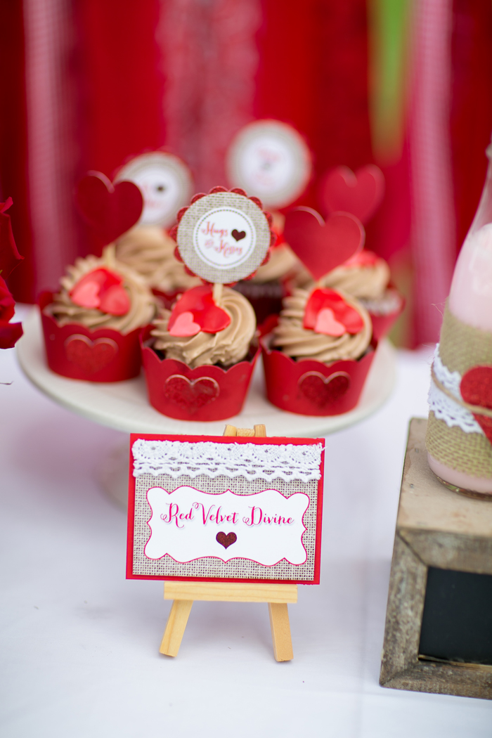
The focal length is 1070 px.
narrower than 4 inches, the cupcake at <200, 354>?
Yes.

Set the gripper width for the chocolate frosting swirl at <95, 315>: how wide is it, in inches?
Approximately 2.6 inches.

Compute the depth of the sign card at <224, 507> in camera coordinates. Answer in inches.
Approximately 22.3 inches.

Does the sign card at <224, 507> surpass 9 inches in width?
No.

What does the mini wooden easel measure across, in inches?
Approximately 2.6 inches.

